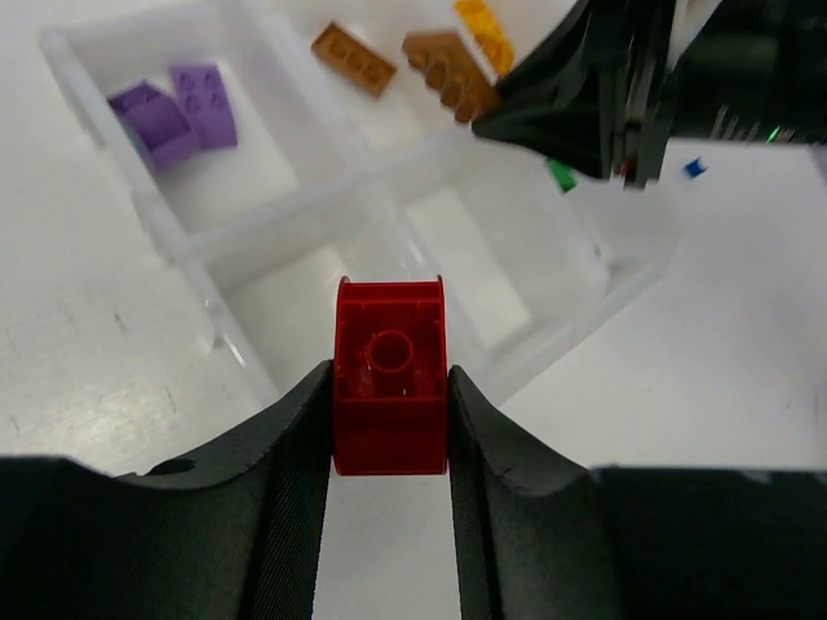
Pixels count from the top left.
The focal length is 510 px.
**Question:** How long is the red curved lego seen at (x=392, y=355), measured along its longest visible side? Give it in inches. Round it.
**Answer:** 2

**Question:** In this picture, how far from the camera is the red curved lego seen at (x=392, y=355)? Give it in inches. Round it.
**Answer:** 6

